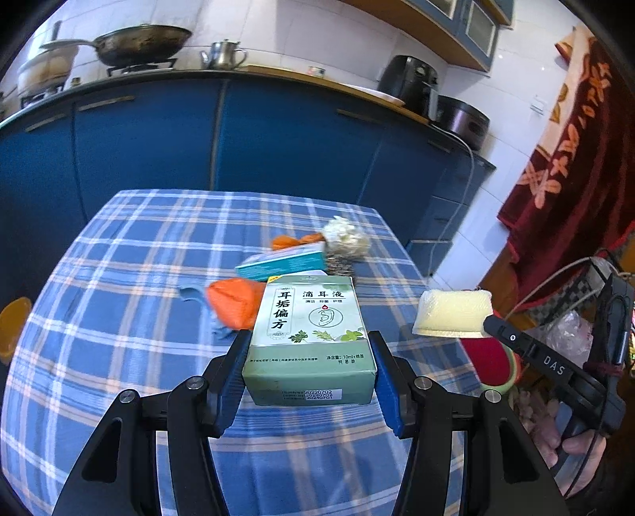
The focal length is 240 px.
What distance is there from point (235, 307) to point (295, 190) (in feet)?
1.809

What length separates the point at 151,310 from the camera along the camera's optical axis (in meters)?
0.210

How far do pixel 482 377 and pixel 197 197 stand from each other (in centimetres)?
70.0

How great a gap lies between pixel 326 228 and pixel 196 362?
0.772ft

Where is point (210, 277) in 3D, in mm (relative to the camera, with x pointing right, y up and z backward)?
(-117, -7, -265)

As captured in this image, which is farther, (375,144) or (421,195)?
(421,195)

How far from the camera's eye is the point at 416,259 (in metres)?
1.194

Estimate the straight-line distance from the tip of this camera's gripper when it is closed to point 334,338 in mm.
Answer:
27

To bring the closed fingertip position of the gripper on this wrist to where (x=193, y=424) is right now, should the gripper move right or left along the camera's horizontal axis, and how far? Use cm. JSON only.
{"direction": "left", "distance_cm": 3.4}

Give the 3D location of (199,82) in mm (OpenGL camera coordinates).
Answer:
(-248, 415, -377)

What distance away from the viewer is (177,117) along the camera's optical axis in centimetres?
41.2

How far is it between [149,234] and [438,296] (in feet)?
1.223

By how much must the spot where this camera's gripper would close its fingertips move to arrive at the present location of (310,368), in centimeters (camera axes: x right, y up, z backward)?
(0.0, -0.4, 3.8)

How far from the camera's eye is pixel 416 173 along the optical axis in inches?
31.59

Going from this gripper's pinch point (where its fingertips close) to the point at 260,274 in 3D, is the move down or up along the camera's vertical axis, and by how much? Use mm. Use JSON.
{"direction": "up", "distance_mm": 31}

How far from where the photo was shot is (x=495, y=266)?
971 mm

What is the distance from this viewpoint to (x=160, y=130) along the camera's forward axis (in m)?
0.412

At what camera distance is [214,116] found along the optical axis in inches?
17.72

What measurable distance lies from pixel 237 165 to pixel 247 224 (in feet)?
0.952

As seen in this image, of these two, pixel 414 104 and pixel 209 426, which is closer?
pixel 209 426

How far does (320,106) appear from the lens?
525 mm

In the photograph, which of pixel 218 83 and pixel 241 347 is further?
pixel 218 83

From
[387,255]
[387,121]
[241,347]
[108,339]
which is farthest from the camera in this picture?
[387,121]

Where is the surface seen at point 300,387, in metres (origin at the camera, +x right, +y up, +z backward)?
(-0.005, -0.047, -0.092)

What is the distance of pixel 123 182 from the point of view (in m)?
0.443

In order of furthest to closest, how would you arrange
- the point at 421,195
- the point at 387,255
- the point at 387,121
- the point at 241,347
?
the point at 421,195 → the point at 387,121 → the point at 387,255 → the point at 241,347

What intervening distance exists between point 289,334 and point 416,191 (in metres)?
0.931
